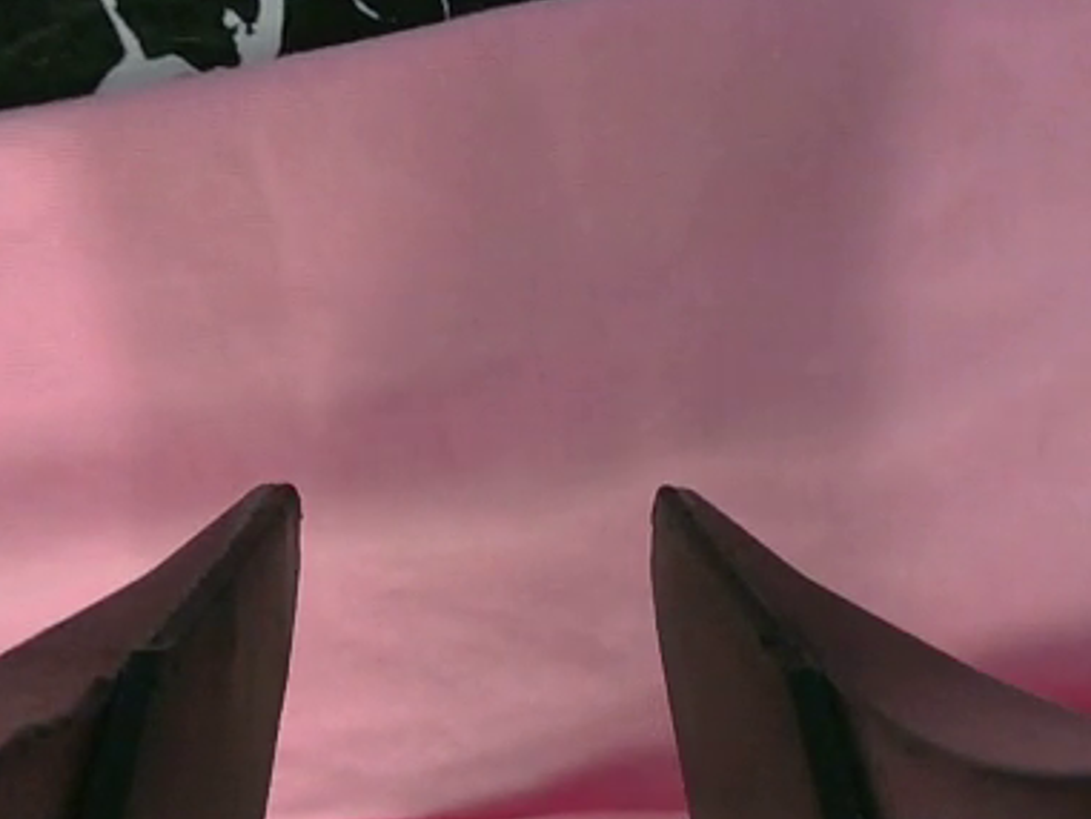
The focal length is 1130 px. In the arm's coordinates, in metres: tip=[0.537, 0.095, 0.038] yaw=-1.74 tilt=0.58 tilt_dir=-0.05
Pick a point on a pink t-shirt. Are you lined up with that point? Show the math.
Pink t-shirt: at (473, 325)
Spot straight below the gripper: (483, 453)
Offset right in the picture ~ -0.001 m
Offset up in the picture ~ 0.020 m
Picture right, in the arm's axes = (cos(yaw), sin(yaw)) = (cos(-1.74), sin(-1.74)) = (-0.168, -0.986)
Picture up, in the arm's axes = (-sin(yaw), cos(yaw)) = (0.986, -0.168)
Move = offset right * picture right + offset up * picture up = -0.001 * (-0.168, -0.986) + 0.020 * (0.986, -0.168) = (0.020, -0.002) m
New position = tip + move = (0.537, 0.095) + (0.020, -0.002) = (0.557, 0.093) m
Length of the move = sqrt(0.020**2 + (-0.002)**2) = 0.02010 m
Lined up (within 0.02 m)? 0.02010 >= 0.02, so no
